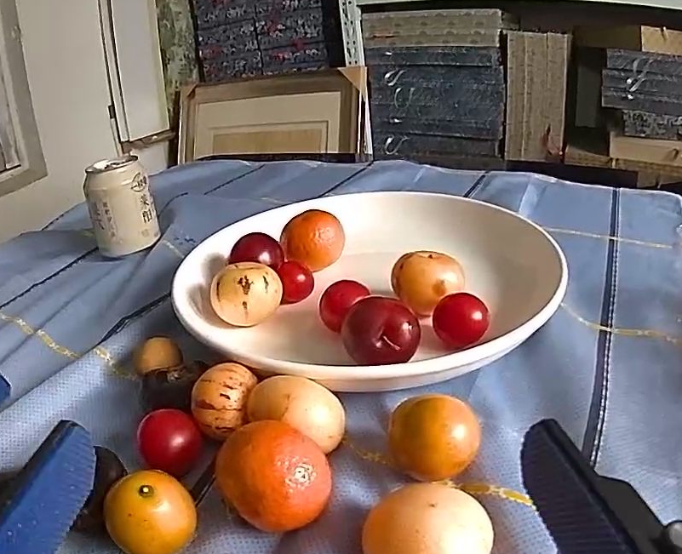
> Which of the spot at (x=125, y=88) and the spot at (x=14, y=339) is the camera farther from?
spot at (x=125, y=88)
> i need the depth for the spot at (x=92, y=80)
(Unit: meters)
1.413
> How far is the spot at (x=207, y=221) to the spot at (x=92, y=80)? (Unit: meters)
1.208
> Checking: how far is the spot at (x=546, y=205) from my camera right now? (Unit: meters)
0.518
> With the spot at (x=207, y=221) as zero, what's the depth of the spot at (x=288, y=59)? (Unit: meters)
1.040
> How far off is the spot at (x=14, y=339) from the spot at (x=546, y=205)? (Unit: meters)
0.515
> How far is the spot at (x=312, y=202) from where the picture was taken? (Unit: meters)
0.453
> Find the distance between the spot at (x=125, y=88) and the spot at (x=312, y=202). (Unit: meters)
1.374
